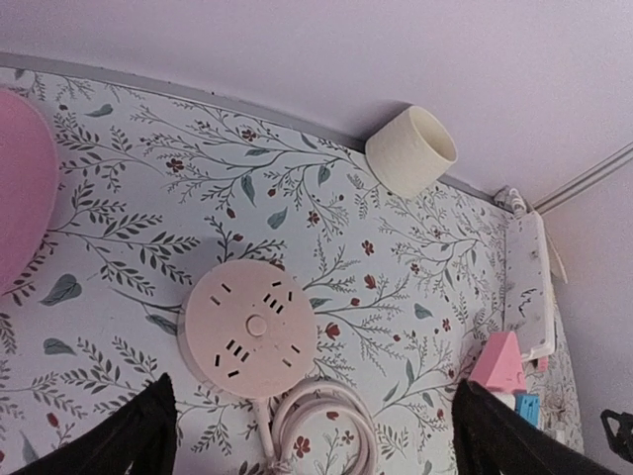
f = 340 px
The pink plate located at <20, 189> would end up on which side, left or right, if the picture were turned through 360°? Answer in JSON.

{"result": "left"}

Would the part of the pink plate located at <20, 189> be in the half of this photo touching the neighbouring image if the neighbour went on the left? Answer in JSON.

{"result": "yes"}

